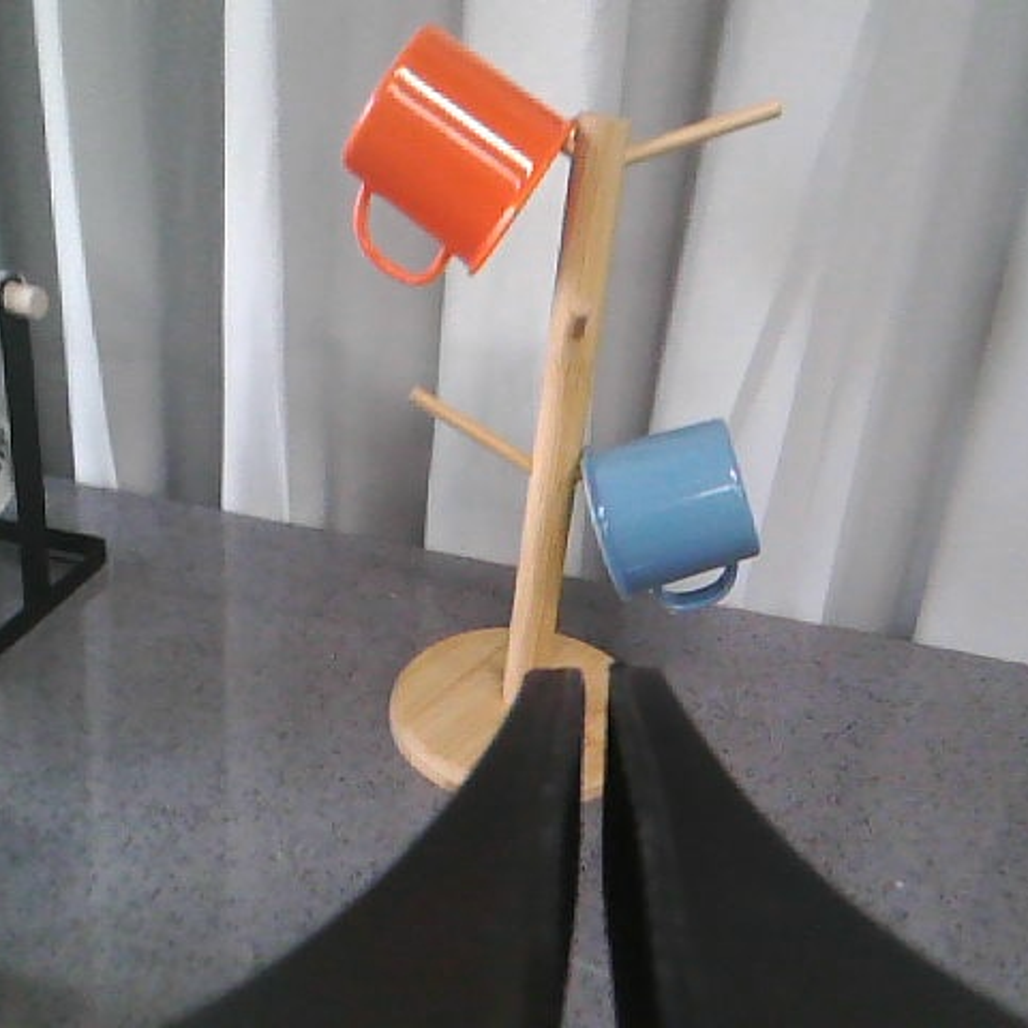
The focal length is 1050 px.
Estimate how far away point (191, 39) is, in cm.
60.8
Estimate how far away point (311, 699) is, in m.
0.53
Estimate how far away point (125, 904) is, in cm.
40.5
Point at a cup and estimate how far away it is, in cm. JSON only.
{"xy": [667, 493], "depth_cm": 46.3}
